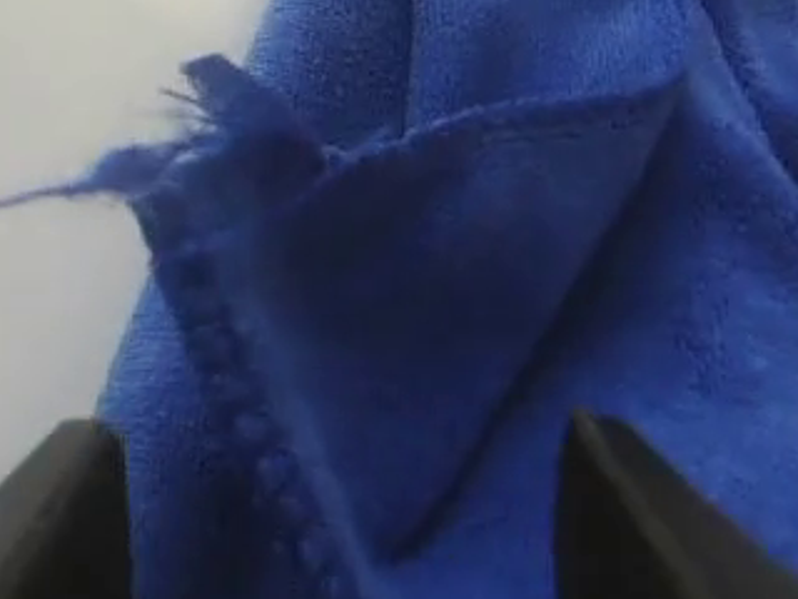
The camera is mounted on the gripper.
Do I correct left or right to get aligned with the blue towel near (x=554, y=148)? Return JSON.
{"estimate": "right"}

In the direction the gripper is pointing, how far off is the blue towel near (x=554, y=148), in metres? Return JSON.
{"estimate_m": 0.064}

